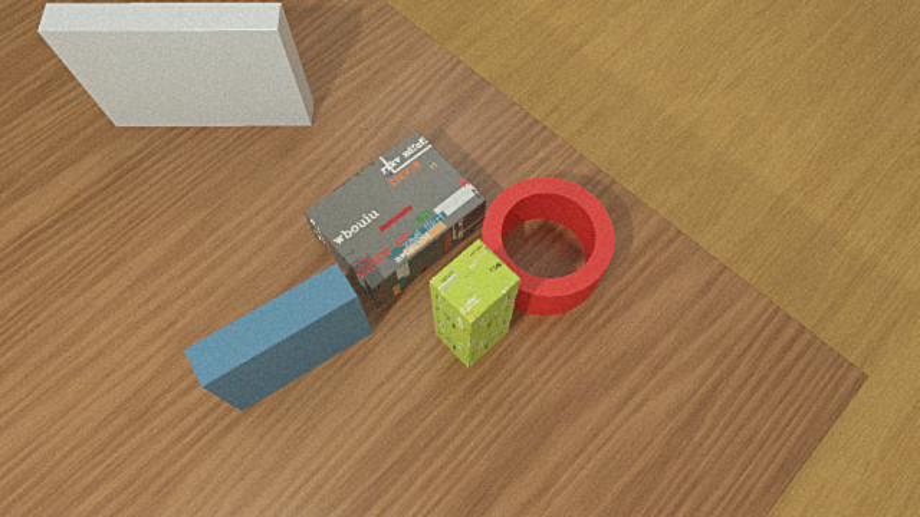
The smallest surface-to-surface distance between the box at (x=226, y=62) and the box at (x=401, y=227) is 9.5 cm.
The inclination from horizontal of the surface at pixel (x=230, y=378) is 89°.
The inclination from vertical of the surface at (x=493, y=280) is 90°.
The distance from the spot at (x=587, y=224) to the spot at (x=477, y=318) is 16.6 cm.
